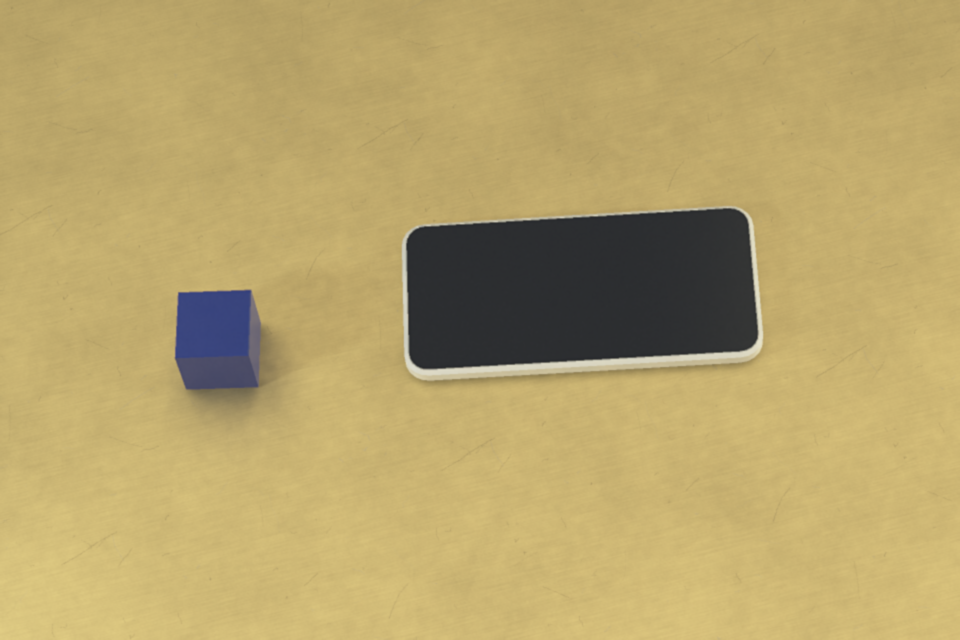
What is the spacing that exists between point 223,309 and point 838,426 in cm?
26.8

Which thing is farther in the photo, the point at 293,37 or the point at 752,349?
the point at 293,37

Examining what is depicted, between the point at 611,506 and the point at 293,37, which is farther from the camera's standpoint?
the point at 293,37

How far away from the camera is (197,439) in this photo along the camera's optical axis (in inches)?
47.48

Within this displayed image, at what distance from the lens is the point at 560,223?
48.59 inches

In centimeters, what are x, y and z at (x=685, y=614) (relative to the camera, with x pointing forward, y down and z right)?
(115.5, 12.2, 8.5)

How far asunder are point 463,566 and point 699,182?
0.210 metres

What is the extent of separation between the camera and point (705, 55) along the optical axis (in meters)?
1.279

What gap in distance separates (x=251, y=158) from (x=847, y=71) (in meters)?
0.274

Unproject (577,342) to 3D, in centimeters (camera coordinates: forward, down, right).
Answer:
(120.7, 1.0, 4.2)

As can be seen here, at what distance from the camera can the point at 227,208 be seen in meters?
1.258

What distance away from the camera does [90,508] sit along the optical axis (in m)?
1.194

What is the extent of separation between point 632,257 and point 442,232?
85mm

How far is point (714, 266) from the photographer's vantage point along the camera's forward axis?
4.001ft

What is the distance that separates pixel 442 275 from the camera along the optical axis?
122.6 centimetres

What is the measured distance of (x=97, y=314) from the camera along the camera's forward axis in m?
1.237

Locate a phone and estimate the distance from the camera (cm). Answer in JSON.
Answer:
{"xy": [581, 293], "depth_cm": 121.8}
